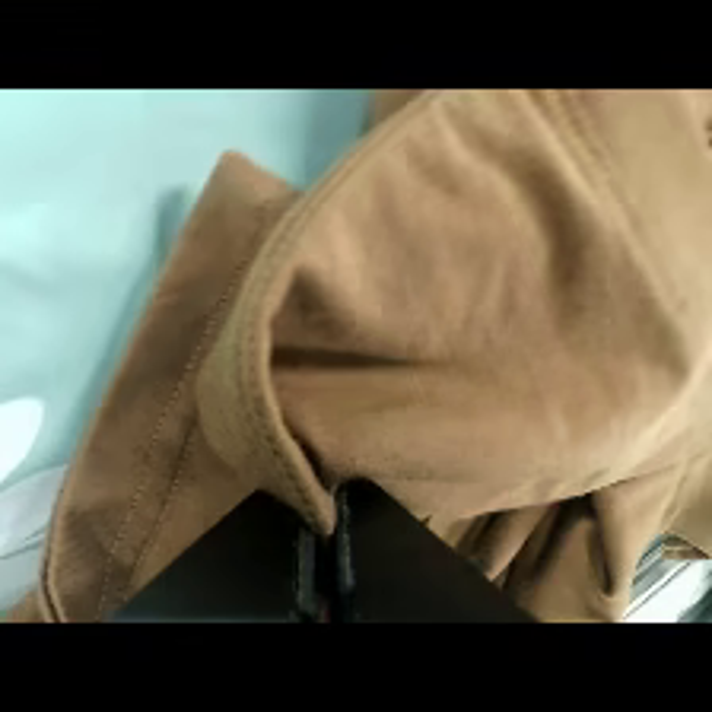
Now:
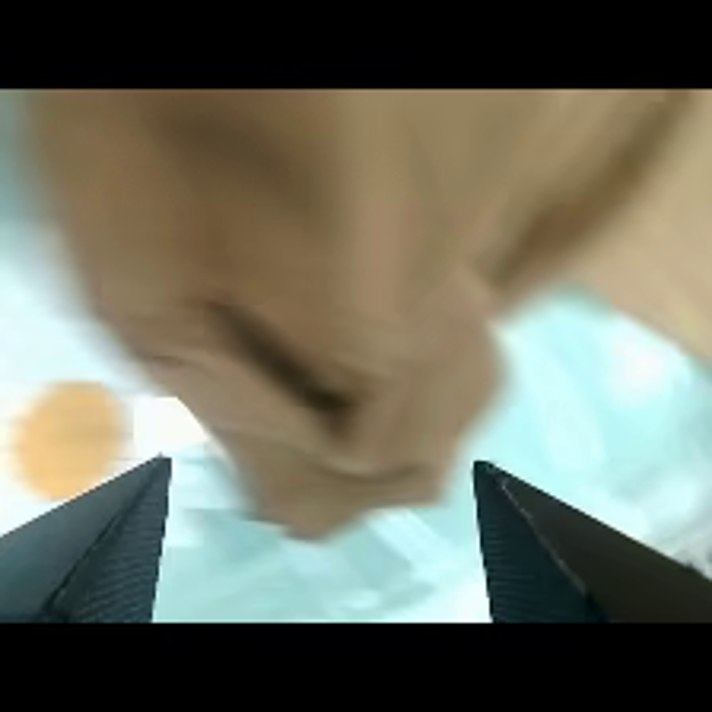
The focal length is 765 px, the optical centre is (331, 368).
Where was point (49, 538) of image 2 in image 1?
on the gripper
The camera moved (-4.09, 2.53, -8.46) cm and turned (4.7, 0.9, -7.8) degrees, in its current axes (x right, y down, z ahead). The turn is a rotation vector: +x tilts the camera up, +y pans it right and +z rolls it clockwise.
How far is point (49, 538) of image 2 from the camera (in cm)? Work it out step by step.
Match in image 1: it moves with the camera, so can't triangulate
Depth ≈ 9.1 cm
